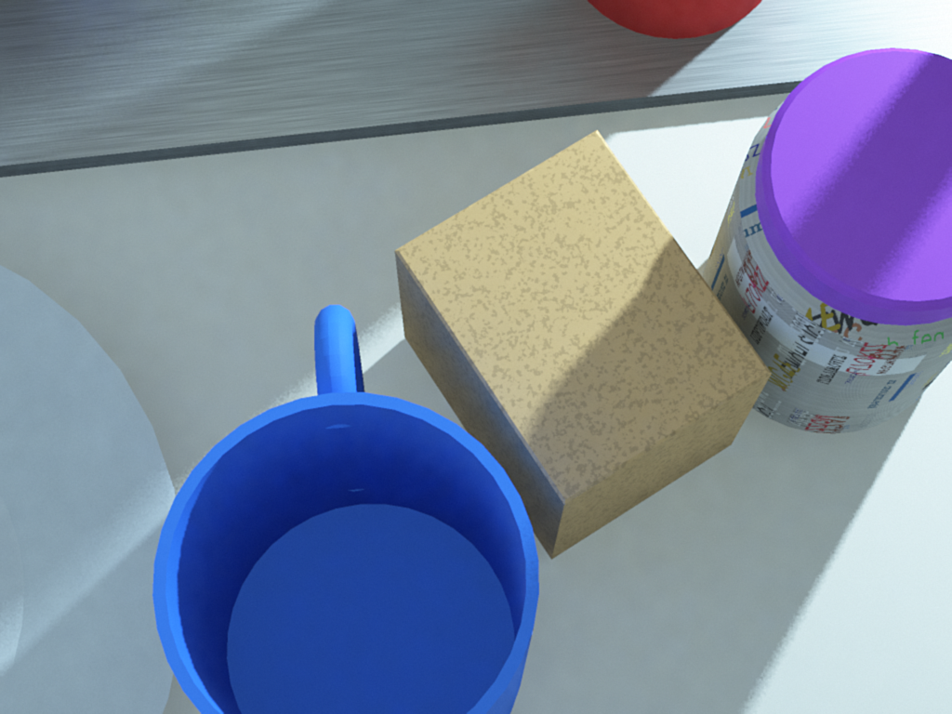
Input: If I'm looking through this camera, how far away is the mug located at <347, 559> in cm?
Output: 53.2
Input: Quick one: depth of the spot at pixel <802, 355> in cm?
Output: 48.3
Input: Is the jar located at <845, 242> more remote from the camera than the spot at pixel <877, 32>?
Output: No
Input: Depth estimate for the spot at pixel <6, 29>, please. Measure in cm.
Output: 57.7
